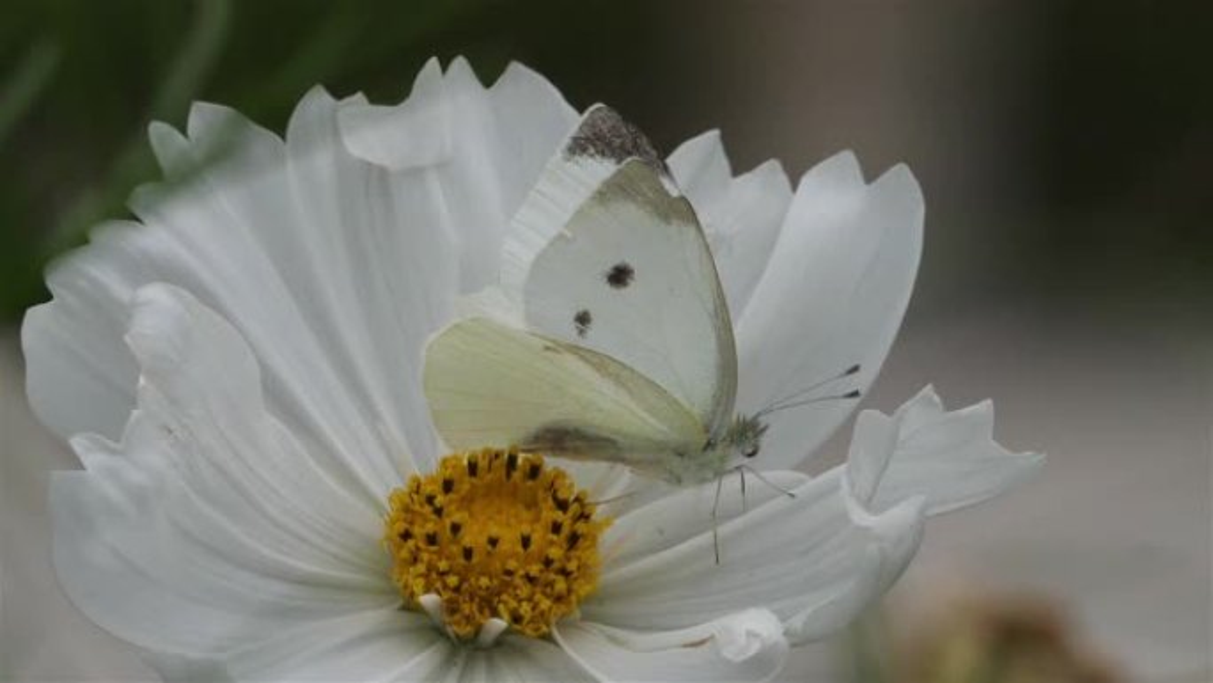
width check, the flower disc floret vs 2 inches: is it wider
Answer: no
